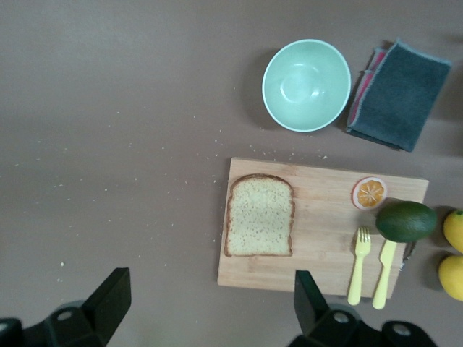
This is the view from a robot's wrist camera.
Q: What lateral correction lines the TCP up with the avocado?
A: 10.5 inches to the right
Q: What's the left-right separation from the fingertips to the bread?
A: 2.3 inches to the right
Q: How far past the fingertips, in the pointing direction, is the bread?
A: 11.2 inches
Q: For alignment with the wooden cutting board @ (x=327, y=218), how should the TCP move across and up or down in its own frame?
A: 6.8 inches to the right / 2.0 inches down
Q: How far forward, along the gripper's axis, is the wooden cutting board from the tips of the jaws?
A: 11.9 inches
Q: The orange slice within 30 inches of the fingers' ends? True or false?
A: true
